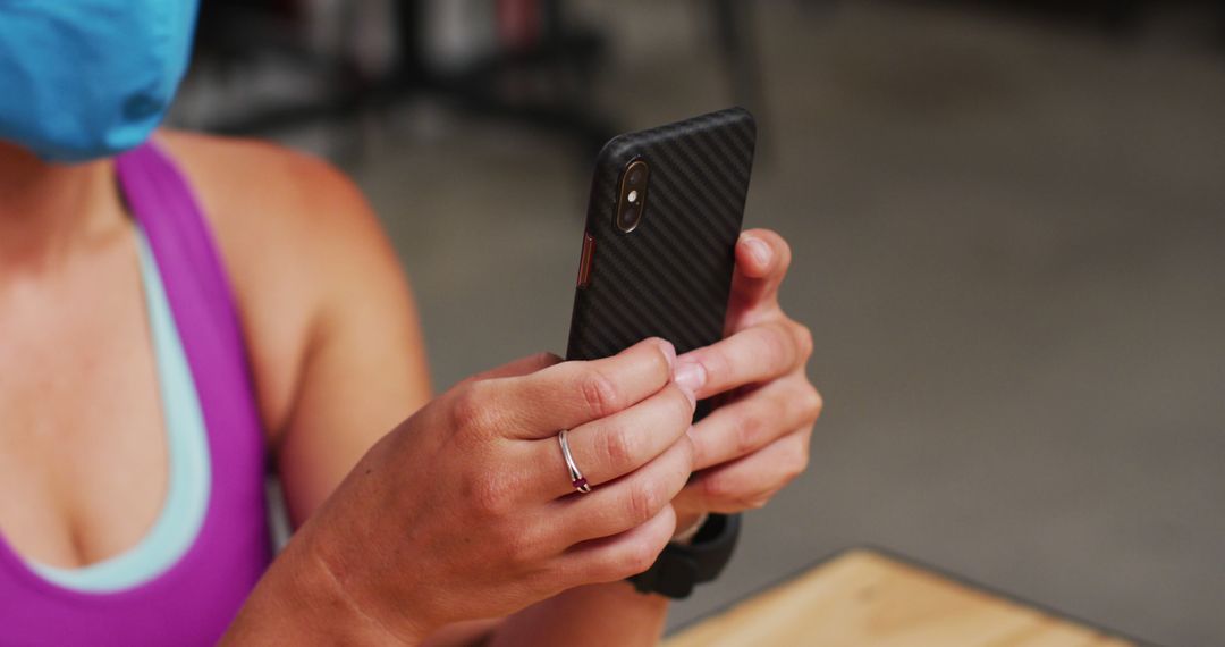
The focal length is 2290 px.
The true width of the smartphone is 6.1 cm.
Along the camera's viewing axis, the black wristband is 96.6 cm out.
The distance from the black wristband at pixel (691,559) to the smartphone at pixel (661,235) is 15.6 cm.
